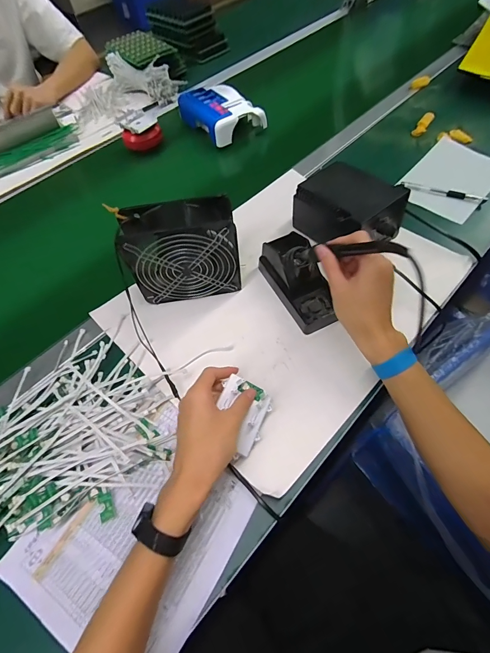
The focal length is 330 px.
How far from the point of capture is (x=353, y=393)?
43.3 cm

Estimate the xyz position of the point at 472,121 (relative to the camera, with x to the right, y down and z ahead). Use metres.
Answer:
(0.570, -0.515, 0.837)

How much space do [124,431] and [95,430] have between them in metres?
0.034

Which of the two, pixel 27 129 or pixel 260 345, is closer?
pixel 260 345

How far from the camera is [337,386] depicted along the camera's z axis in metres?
0.443

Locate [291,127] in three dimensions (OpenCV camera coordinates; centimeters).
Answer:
(20.3, -86.6, 145.1)

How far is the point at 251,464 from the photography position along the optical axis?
39.6 centimetres

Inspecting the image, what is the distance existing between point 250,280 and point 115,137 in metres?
0.513

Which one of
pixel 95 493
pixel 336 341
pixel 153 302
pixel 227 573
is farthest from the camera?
pixel 153 302

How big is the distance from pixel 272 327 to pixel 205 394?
0.173 meters

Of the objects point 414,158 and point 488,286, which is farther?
point 488,286

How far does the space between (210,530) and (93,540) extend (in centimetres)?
12.7

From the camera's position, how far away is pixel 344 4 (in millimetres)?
1071

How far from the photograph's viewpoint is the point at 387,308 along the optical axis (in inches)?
15.24

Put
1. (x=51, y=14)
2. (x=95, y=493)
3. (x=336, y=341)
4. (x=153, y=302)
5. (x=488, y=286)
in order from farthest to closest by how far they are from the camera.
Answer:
1. (x=488, y=286)
2. (x=51, y=14)
3. (x=153, y=302)
4. (x=336, y=341)
5. (x=95, y=493)

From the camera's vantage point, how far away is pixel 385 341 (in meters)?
0.386

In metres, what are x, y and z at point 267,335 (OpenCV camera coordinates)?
(0.033, 0.013, 0.492)

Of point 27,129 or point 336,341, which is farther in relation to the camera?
point 27,129

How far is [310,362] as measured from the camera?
46.1 cm

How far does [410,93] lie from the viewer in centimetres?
77.8

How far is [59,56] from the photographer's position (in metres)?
0.964

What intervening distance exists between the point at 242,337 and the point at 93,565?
31.5 centimetres

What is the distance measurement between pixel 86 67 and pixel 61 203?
457mm
